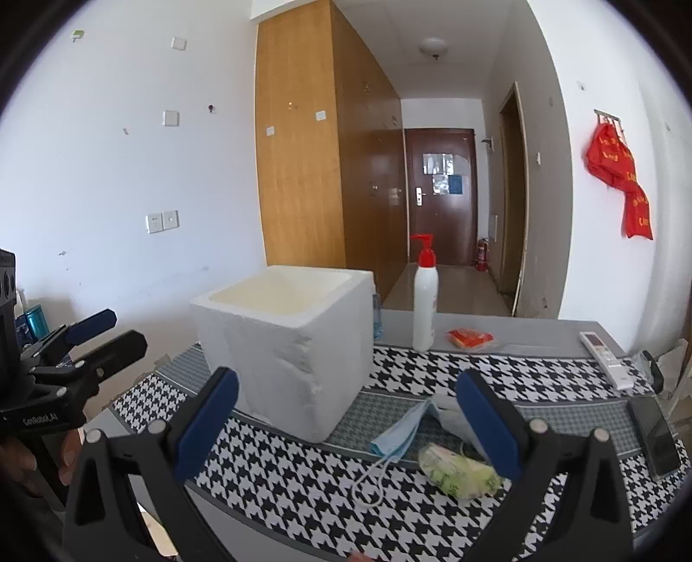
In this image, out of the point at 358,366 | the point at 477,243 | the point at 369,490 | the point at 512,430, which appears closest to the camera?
the point at 512,430

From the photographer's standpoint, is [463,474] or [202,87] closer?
[463,474]

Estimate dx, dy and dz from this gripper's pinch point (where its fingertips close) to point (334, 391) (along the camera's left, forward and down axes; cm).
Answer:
(1.5, 15.9, 7.4)

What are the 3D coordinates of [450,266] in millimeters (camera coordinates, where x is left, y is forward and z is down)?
(-1546, 3721, -417)

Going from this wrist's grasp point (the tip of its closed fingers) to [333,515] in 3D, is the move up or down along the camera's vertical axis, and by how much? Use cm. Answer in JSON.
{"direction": "down", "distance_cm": 17.4}

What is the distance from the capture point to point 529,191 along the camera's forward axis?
156.3 cm

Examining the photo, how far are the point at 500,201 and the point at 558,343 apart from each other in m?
2.738

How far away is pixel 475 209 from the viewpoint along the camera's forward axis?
337.1cm

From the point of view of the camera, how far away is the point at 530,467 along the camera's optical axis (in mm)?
46

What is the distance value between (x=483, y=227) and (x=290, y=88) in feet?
10.472

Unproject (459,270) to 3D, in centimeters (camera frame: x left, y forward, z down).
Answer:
(-159.4, 349.3, -33.4)

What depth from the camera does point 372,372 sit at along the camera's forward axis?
0.409m

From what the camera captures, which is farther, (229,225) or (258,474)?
(229,225)

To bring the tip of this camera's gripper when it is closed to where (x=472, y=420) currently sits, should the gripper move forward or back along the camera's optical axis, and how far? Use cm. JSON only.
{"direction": "back", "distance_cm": 4.4}

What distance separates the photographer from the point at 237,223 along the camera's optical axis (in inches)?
58.34

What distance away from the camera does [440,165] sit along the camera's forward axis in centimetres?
332.9

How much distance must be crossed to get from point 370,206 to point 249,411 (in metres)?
1.892

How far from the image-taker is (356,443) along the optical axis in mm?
278

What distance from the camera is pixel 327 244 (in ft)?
5.213

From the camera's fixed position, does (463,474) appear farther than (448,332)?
No

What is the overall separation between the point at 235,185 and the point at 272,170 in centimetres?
27.0

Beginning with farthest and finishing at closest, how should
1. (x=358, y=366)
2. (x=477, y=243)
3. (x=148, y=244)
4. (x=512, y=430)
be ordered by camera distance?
(x=477, y=243) > (x=148, y=244) > (x=358, y=366) > (x=512, y=430)

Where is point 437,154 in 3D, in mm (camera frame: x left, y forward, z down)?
(-1311, 3281, -2004)

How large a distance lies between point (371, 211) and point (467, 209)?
84.92 inches

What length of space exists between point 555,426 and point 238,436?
41.7 cm

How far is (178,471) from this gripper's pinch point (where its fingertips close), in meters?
0.093

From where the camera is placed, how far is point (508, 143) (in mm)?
2003
